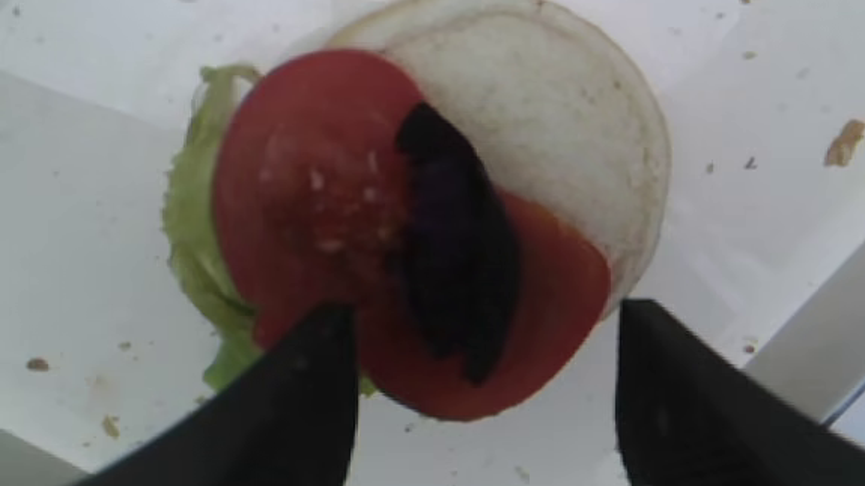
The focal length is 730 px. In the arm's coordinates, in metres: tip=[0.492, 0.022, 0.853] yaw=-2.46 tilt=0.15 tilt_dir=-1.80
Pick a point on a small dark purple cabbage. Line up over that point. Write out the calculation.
Small dark purple cabbage: pixel (459, 247)
Where the gripper would land: (475, 302)
Offset right in the image ≈ -0.003 m
Offset up in the image ≈ 0.011 m
Image right, in the arm's axes = (cos(yaw), sin(yaw)) = (cos(-2.46), sin(-2.46)) = (-0.777, -0.630)
Image up, in the arm's axes = (-sin(yaw), cos(yaw)) = (0.630, -0.777)
Move = offset right · image right + offset up · image up = -0.003 · (-0.777, -0.630) + 0.011 · (0.630, -0.777) = (0.009, -0.007) m
Target = tip + move = (0.492, 0.022) + (0.009, -0.007) = (0.501, 0.015) m
Length of the move = √(0.009² + (-0.007)²) = 0.011 m
Lined up before moving (within 0.02 m)? 0.011 < 0.02, so yes
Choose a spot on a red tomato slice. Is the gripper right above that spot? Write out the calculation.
Red tomato slice: pixel (310, 203)
Where the gripper would land: (475, 302)
Offset right in the image ≈ -0.031 m
Offset up in the image ≈ 0.017 m
Image right, in the arm's axes = (cos(yaw), sin(yaw)) = (cos(-2.46), sin(-2.46)) = (-0.777, -0.630)
Image up, in the arm's axes = (-sin(yaw), cos(yaw)) = (0.630, -0.777)
Move = offset right · image right + offset up · image up = -0.031 · (-0.777, -0.630) + 0.017 · (0.630, -0.777) = (0.035, 0.006) m
Target = tip + move = (0.492, 0.022) + (0.035, 0.006) = (0.527, 0.028) m
Length of the move = √(0.035² + 0.006²) = 0.036 m
Lined up (within 0.02 m)? 0.036 ≥ 0.02, so no
